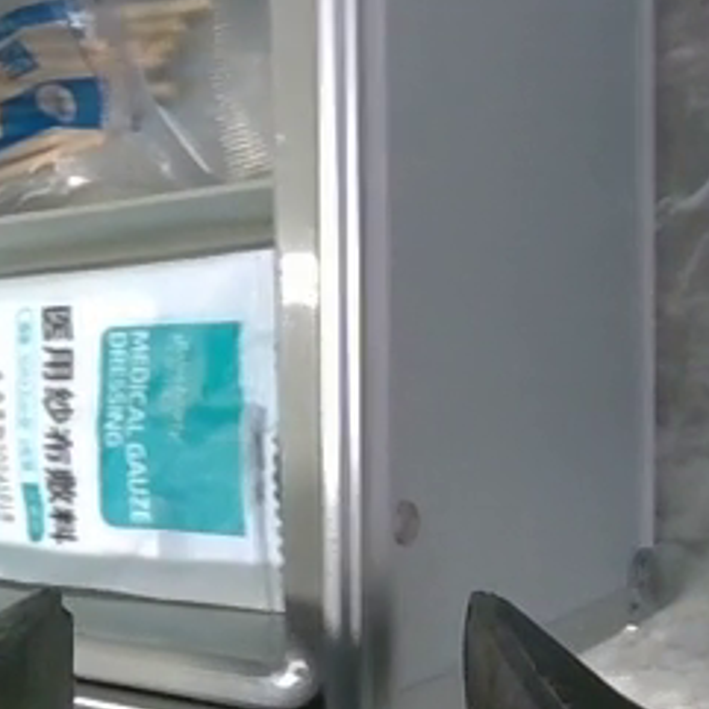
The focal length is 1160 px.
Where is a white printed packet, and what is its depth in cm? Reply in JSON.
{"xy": [86, 416], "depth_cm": 21.1}
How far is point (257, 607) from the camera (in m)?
0.192
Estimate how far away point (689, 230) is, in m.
0.233
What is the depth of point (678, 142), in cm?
23.3
